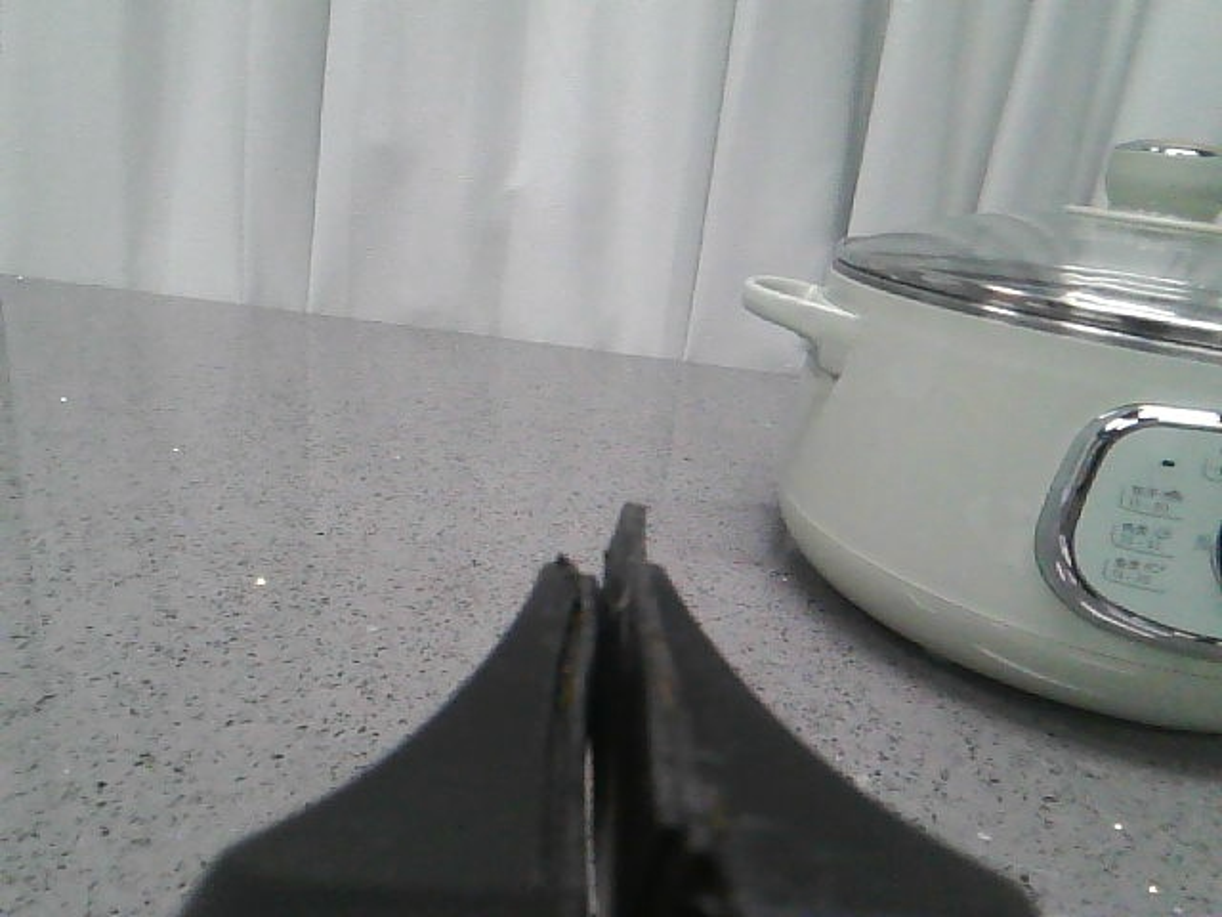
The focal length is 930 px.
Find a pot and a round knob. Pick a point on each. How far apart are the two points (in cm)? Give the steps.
Pot: at (1011, 478), depth ≈ 29.9 cm
Round knob: at (1165, 174), depth ≈ 35.3 cm
Gap across the image ≈ 13.6 cm
Depth gap = 35.3 − 29.9 = 5.4 cm
Distance = √(gap across the image² + depth gap²) = √(13.6² + 5.4²) = 14.6 cm
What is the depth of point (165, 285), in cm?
78.5
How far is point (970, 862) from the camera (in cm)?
6.1
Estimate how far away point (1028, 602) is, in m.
0.30
